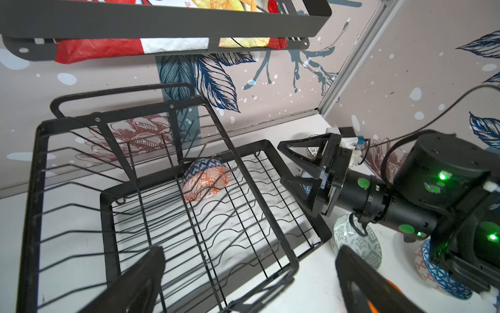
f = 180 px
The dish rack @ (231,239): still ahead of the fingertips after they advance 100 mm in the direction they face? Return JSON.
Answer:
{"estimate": true}
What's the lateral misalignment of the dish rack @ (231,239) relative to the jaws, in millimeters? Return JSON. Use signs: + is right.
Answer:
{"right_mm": -36}
